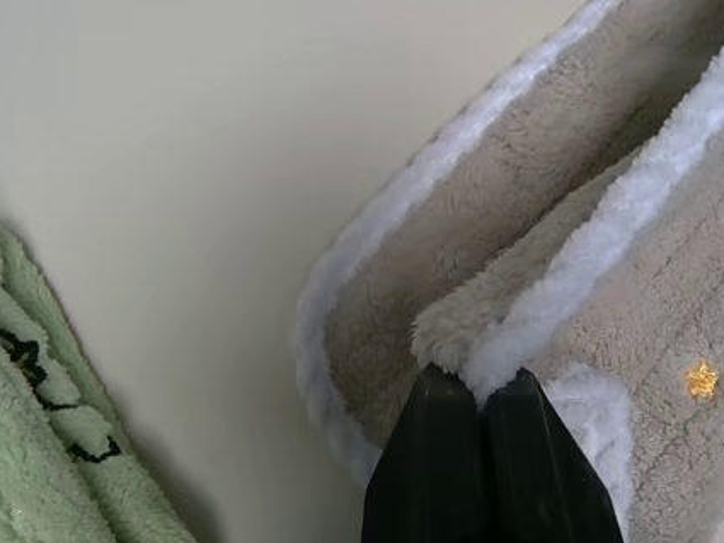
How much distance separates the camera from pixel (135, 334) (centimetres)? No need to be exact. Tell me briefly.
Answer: Estimated at 20cm.
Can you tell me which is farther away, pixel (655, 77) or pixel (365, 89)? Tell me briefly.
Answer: Farther: pixel (365, 89)
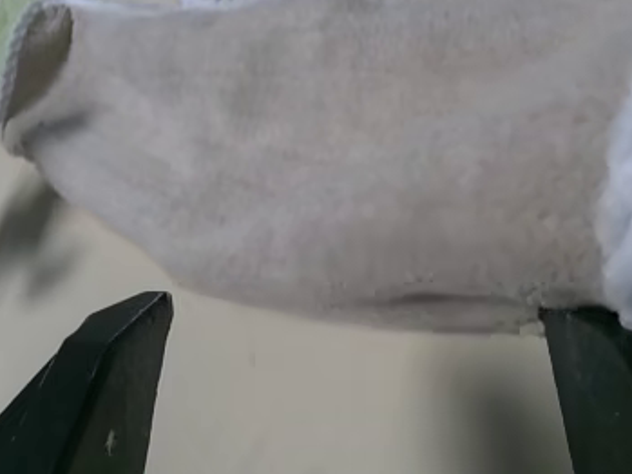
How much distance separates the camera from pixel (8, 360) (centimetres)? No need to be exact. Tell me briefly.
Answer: Estimated at 34cm.
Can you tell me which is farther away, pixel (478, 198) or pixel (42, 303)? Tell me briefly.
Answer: Farther: pixel (42, 303)
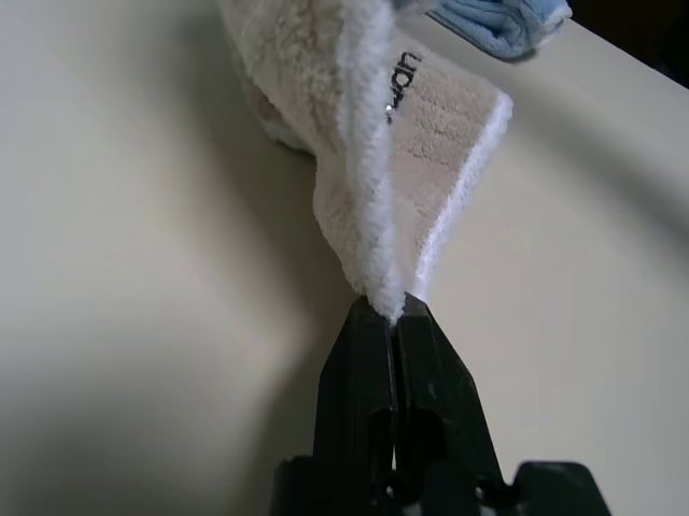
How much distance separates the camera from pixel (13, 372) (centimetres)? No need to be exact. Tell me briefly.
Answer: Estimated at 10cm.
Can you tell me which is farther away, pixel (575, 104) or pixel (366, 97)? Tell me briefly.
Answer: Farther: pixel (575, 104)
